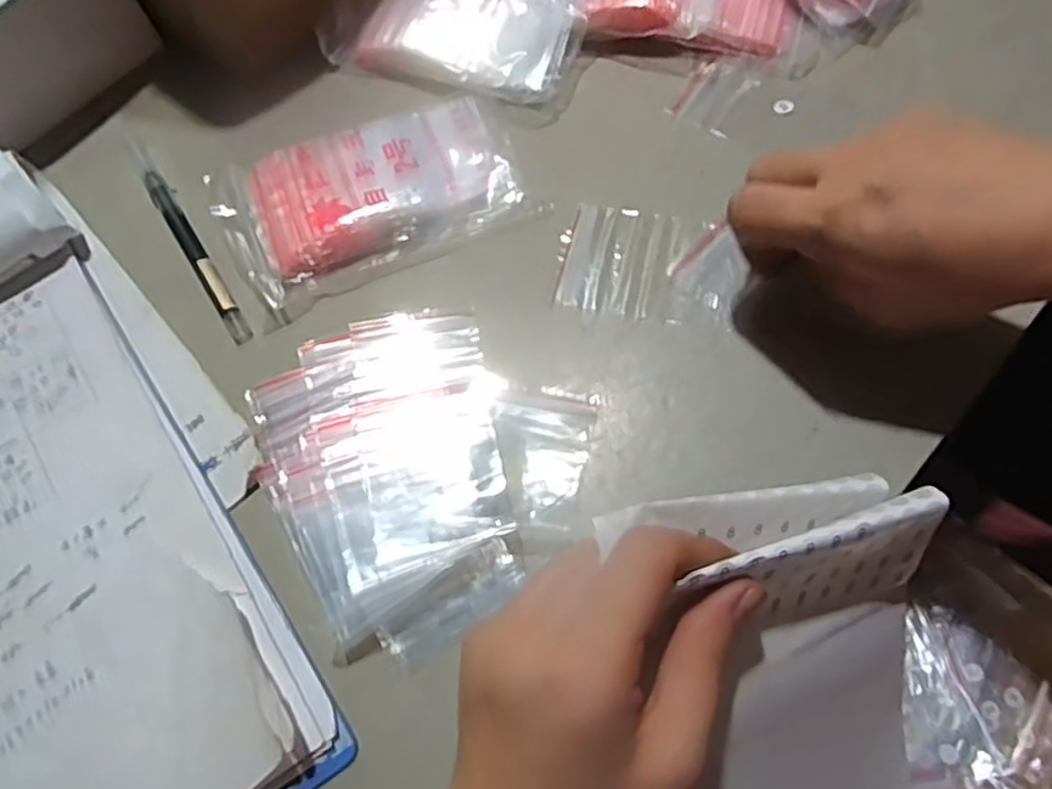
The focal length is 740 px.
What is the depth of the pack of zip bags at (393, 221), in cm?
37.3
